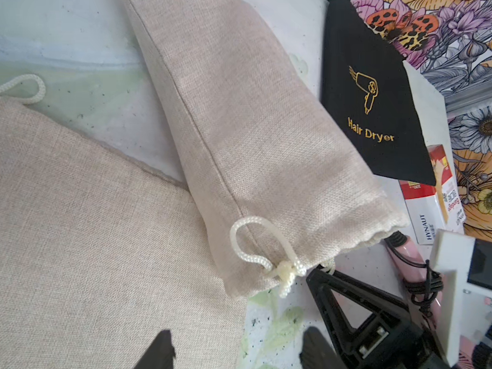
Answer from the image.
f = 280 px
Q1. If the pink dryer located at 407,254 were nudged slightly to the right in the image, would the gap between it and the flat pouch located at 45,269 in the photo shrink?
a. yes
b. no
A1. b

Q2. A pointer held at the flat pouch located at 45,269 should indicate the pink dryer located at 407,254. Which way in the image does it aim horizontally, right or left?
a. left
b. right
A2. b

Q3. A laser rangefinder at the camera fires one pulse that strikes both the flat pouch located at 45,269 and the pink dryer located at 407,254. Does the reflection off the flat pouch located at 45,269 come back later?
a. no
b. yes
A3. a

